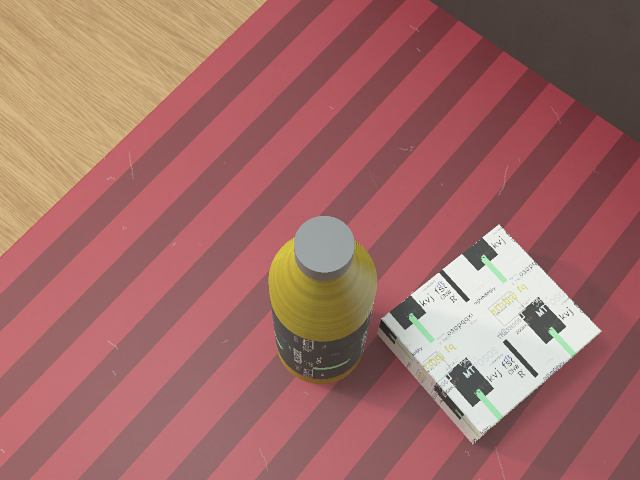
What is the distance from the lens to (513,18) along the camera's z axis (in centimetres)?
66.5

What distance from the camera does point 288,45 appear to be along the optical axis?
27.69 inches

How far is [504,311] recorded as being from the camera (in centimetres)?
58.7

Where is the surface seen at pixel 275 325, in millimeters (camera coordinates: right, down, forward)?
(-26, 51, 542)

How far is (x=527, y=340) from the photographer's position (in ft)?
1.902

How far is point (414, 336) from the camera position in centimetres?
58.0

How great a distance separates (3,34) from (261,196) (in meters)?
1.196

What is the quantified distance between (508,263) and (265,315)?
16.7cm

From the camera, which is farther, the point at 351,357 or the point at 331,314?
the point at 351,357

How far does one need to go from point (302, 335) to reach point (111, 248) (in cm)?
19.9

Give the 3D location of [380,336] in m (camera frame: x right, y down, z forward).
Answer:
(0.041, 0.065, 0.615)

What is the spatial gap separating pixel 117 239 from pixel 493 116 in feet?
0.951

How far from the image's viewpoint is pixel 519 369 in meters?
0.573

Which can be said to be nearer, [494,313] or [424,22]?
[494,313]

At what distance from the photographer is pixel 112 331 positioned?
0.618 m

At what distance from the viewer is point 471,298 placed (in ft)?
1.935

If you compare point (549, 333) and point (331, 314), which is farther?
point (549, 333)

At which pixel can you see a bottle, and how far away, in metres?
(322, 300), 0.473 metres
